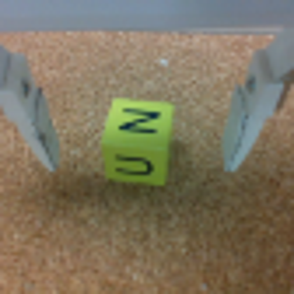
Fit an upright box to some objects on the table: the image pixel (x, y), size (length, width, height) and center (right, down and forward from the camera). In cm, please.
1. yellow-green letter cube: [138, 134]; [3.6, 3.5, 3.5]; [-0.4, -0.2, 21.2] cm

